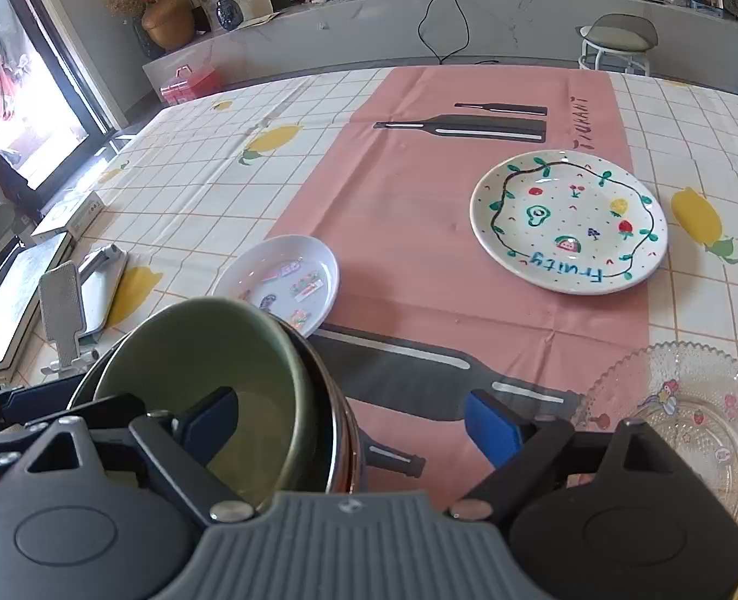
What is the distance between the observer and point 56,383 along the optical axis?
6.48 inches

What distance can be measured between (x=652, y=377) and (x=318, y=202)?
292mm

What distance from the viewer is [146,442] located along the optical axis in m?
0.073

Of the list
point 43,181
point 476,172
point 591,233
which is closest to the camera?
point 591,233

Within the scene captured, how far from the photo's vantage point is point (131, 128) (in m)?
2.108

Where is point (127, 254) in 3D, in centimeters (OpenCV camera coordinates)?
(-25.9, -4.9, 38.3)

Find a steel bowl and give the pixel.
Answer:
(330, 420)

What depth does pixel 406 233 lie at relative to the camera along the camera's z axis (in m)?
0.300

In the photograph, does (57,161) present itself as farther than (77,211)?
Yes

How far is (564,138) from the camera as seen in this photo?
32.8 cm

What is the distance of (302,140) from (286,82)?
23.7 cm

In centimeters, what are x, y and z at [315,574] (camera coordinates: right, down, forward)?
(-0.6, 3.5, 4.3)

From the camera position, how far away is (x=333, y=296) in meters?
0.256

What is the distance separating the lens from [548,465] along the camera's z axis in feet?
0.235

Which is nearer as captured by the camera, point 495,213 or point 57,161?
point 495,213

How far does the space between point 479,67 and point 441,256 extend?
1.129ft

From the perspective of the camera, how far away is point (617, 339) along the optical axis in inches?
8.19

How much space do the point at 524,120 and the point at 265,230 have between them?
27.3cm
